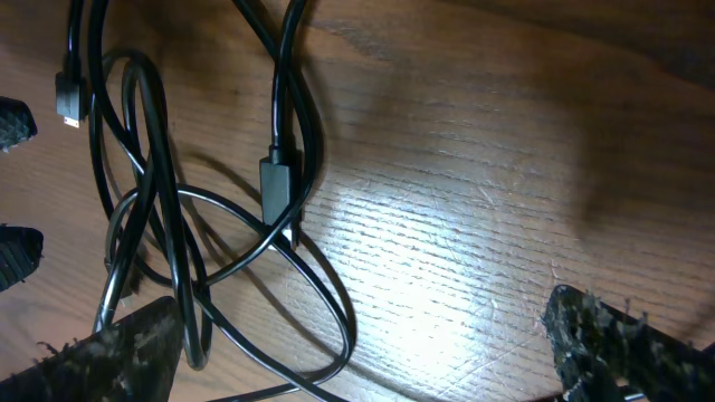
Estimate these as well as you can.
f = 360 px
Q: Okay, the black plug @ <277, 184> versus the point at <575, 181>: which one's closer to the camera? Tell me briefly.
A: Going with the point at <575, 181>.
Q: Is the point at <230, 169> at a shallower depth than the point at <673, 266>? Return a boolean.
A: false
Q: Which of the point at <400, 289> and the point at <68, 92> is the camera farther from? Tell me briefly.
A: It would be the point at <68, 92>.
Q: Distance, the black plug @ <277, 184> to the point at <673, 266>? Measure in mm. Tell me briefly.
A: I'd say 127 mm.
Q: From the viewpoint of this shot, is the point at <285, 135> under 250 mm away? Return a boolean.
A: true
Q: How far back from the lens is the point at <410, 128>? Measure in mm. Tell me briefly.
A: 119 mm.
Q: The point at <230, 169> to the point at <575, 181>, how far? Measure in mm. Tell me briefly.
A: About 125 mm.
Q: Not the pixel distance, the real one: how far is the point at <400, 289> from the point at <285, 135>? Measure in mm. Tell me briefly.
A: Estimated: 73 mm.
